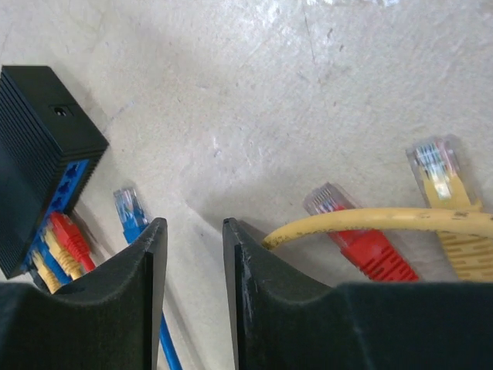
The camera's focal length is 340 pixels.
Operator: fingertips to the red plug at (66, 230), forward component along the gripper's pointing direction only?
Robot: 0.039 meters in the pointing direction.
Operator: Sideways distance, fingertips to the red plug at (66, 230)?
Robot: Approximately 0.079 meters left.
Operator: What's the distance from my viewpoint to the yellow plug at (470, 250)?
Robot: I'd estimate 0.096 meters.
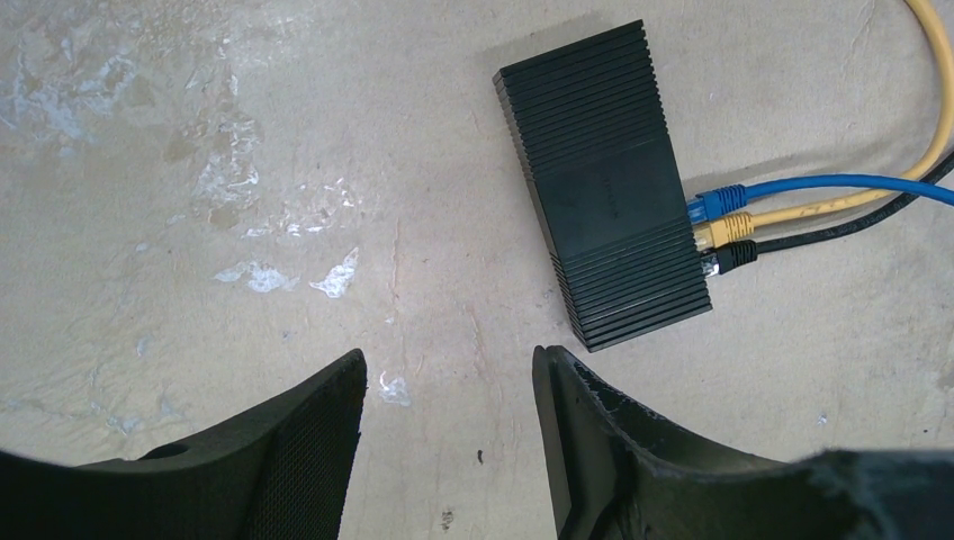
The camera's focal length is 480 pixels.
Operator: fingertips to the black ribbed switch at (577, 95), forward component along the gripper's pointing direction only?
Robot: 0.118 meters in the pointing direction.
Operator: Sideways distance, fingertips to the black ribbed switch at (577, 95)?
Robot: Approximately 0.049 meters right.
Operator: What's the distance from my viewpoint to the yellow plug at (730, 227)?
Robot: I'd estimate 0.238 meters.
